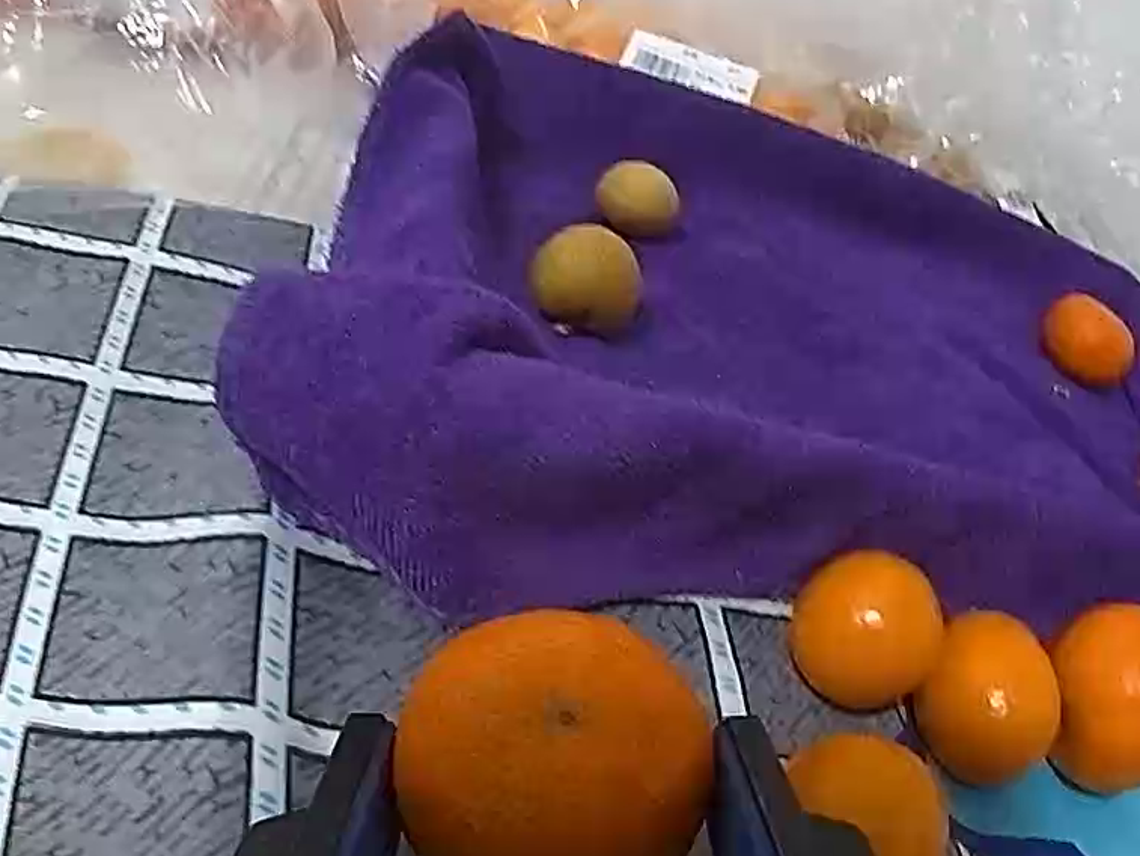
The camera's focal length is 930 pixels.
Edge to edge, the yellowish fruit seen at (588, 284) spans 3 cm.
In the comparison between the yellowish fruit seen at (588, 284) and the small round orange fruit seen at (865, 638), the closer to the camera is the small round orange fruit.
